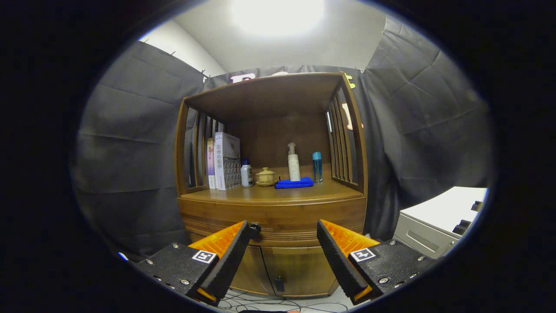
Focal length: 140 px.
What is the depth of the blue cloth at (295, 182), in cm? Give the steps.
Physical size ≈ 13.0 cm
Edge pixels: (276, 185), (312, 181)
Size in pixels = √((312 - 276)² + (185 - 181)²) = 36 px
Depth = focal length · physical size / size in pixels = 140 · 13.0 / 36 = 50.6 cm
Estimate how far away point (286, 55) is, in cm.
163.8
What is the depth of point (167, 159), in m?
0.776
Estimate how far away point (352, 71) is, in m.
1.131
